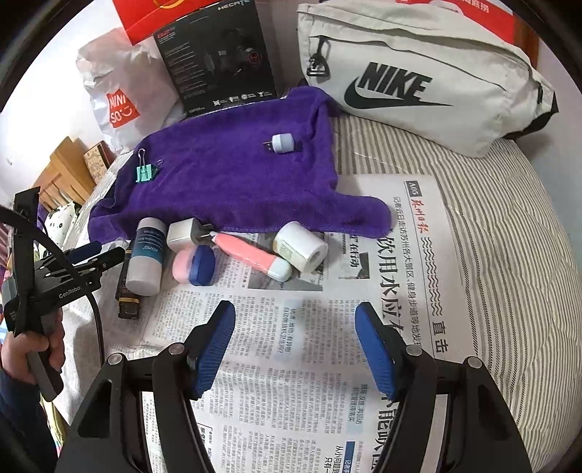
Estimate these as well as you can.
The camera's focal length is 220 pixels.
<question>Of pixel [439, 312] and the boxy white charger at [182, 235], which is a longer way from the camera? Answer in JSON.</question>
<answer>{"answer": "boxy white charger at [182, 235]"}</answer>
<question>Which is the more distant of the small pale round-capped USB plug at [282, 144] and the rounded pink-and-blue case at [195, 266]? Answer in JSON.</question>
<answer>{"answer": "small pale round-capped USB plug"}</answer>
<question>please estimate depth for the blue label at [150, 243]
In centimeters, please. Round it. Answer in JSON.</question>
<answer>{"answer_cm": 18}</answer>
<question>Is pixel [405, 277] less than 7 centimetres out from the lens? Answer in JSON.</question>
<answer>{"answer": false}</answer>
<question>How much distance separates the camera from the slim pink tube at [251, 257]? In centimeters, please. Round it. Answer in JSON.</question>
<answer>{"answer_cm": 18}</answer>
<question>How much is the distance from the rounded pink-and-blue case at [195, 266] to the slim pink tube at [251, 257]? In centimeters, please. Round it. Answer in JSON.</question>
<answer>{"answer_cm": 5}</answer>
